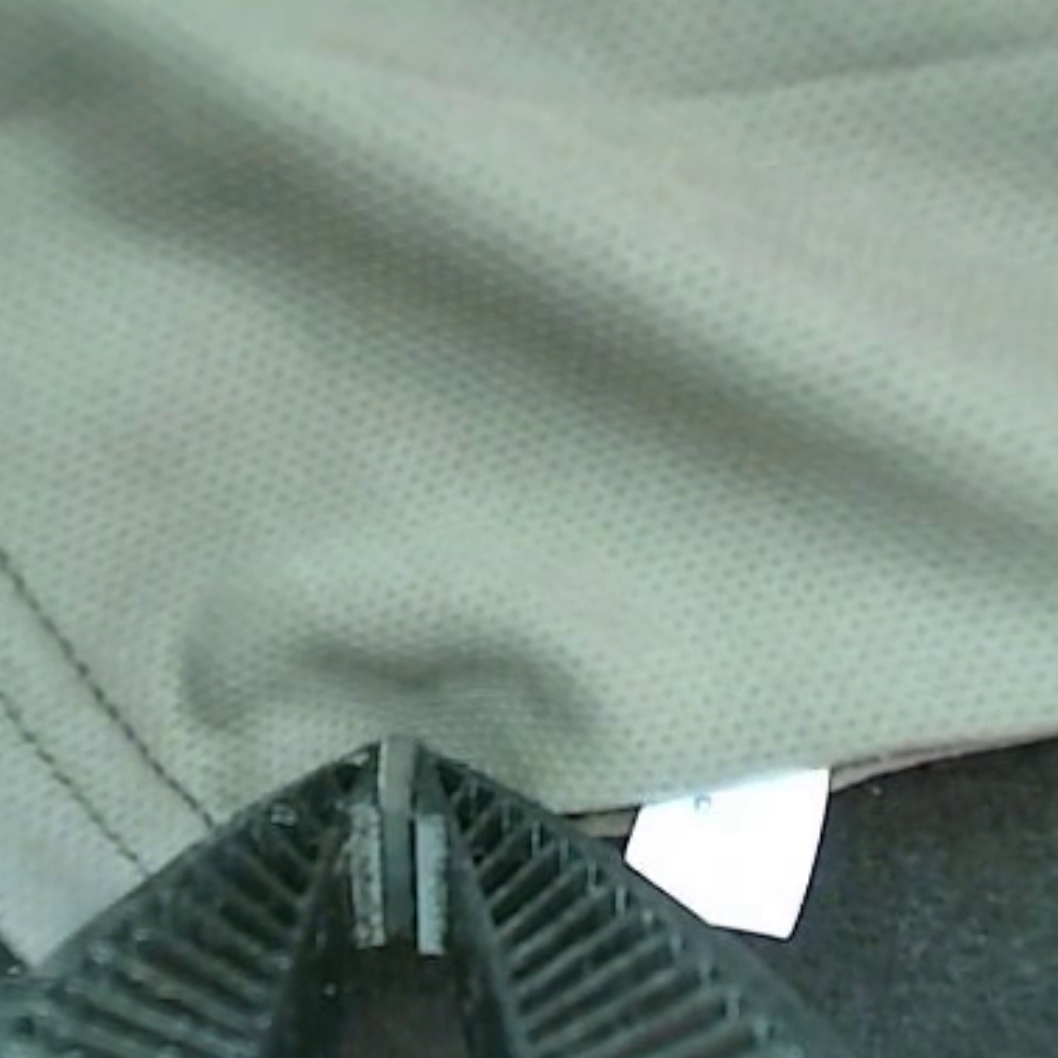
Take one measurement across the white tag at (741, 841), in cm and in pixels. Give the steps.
Physical size: about 2.3 cm
Edges: (635, 819), (813, 857)
Apparent size = sqrt((813 - 635)^2 + (857 - 819)^2) = 182 px
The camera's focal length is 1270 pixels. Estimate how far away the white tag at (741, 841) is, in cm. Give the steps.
Depth = focal length * physical size / apparent size = 1270 * 2.3 / 182 = 16.0 cm
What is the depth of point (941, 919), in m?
0.154
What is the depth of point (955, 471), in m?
0.145
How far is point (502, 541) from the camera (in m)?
0.148
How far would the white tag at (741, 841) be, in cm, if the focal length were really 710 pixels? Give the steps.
Depth = focal length * physical size / apparent size = 710 * 2.3 / 182 = 9.0 cm
